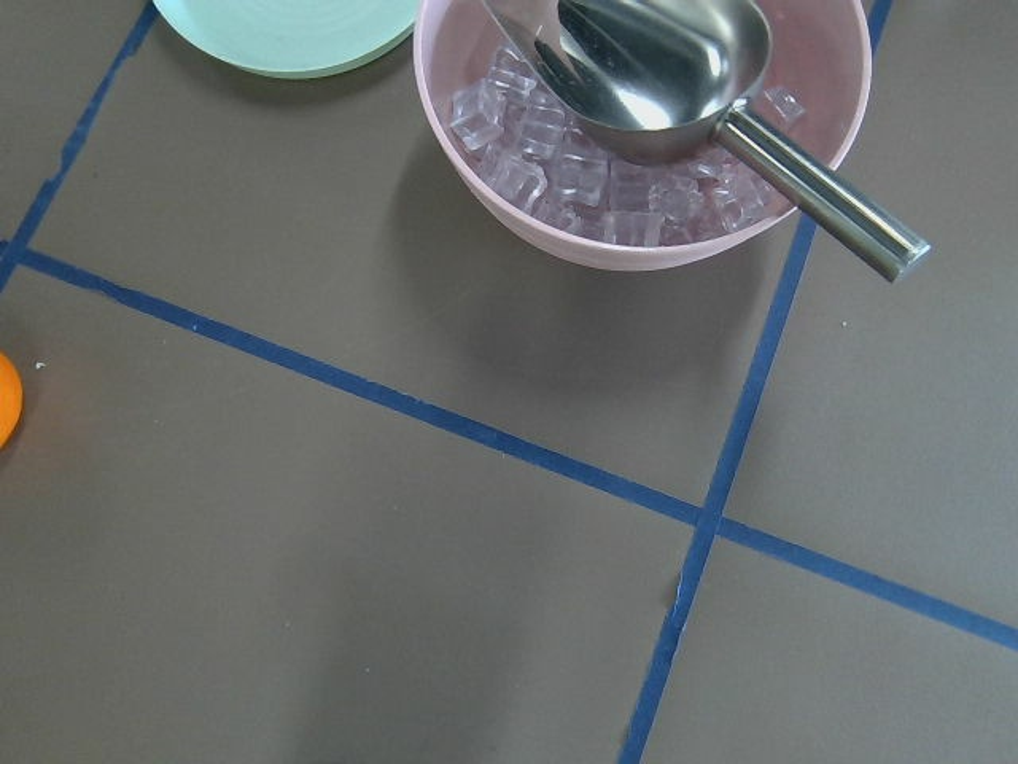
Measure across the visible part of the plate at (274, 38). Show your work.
Real span ≈ 12.2 cm
Opposite edges: (186, 38), (403, 38)
Span in the image = 403 - 186 = 217 px
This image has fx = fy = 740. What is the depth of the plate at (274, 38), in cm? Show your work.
Depth = focal length * real span / span in the image = 740 * 12.2 / 217 = 41.6 cm
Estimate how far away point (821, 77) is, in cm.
35.0
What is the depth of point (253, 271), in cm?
39.8
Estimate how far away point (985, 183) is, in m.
0.406
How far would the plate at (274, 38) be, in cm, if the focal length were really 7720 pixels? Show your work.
Depth = focal length * real span / span in the image = 7720 * 12.2 / 217 = 434.0 cm
